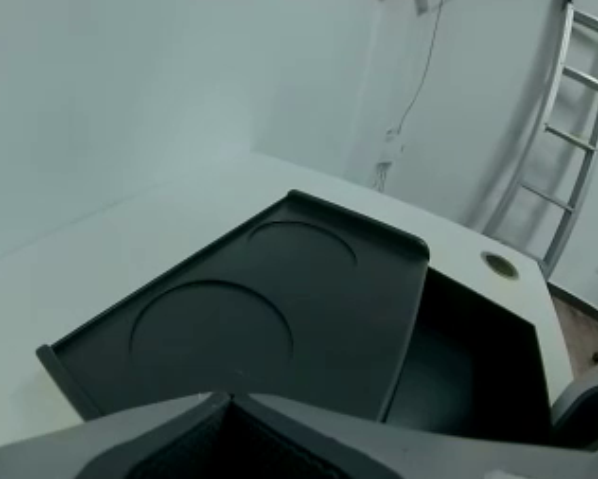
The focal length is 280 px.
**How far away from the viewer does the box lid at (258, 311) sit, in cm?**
Roughly 15.0 cm.

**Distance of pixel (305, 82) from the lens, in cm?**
Roughly 71.2 cm.

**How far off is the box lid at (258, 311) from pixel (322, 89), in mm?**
Roughly 844 mm.

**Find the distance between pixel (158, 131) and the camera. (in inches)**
Roughly 13.8 in.

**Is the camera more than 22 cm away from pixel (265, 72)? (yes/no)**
Yes.

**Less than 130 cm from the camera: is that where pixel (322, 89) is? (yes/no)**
Yes.

